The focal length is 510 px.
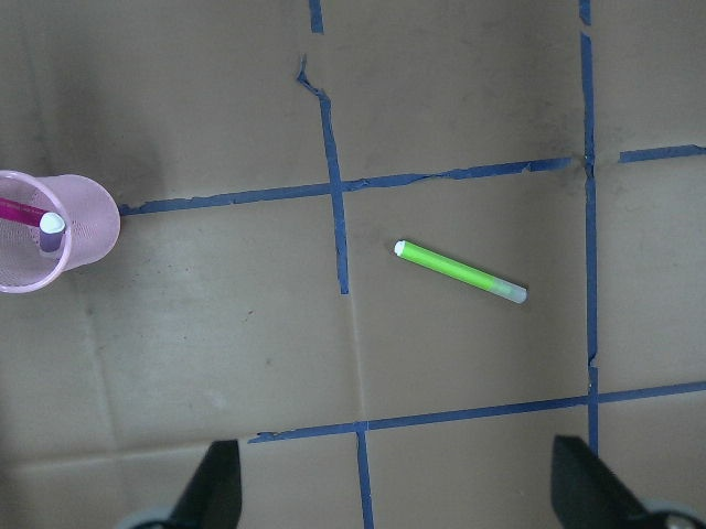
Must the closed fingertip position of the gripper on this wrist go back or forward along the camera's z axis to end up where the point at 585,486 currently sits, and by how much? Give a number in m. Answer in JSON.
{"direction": "back", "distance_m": 0.035}

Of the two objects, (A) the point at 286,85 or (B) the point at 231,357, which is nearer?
(A) the point at 286,85

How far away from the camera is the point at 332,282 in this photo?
485 millimetres

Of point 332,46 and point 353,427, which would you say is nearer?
point 332,46

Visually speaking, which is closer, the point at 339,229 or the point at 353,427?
the point at 339,229

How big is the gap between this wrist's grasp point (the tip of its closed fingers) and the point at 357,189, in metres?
0.336

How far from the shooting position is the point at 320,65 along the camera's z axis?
0.450 m

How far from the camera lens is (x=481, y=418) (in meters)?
0.516

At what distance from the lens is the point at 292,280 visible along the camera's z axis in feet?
1.584

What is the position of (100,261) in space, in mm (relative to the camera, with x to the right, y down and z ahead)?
(-239, 1, 472)

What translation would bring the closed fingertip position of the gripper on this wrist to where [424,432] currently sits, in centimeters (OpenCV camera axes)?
(5.5, 11.4, 35.7)

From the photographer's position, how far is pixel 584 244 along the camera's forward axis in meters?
0.488

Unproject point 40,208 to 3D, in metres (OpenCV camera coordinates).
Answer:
(-0.252, -0.041, 0.401)

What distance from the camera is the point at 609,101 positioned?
465mm

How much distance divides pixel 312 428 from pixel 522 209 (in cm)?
29.6

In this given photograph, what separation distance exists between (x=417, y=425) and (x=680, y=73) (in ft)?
1.362

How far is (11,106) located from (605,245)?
0.556m

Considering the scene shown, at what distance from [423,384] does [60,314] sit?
354 millimetres

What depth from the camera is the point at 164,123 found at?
0.453 meters

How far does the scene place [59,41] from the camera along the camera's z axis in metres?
0.437

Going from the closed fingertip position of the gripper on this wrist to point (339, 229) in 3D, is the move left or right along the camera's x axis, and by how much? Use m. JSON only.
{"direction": "left", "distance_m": 0.030}

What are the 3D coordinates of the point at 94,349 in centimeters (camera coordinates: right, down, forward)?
(-25.3, 8.5, 48.7)

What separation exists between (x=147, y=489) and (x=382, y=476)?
23.9 cm

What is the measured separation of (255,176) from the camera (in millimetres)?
464

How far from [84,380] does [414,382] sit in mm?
321
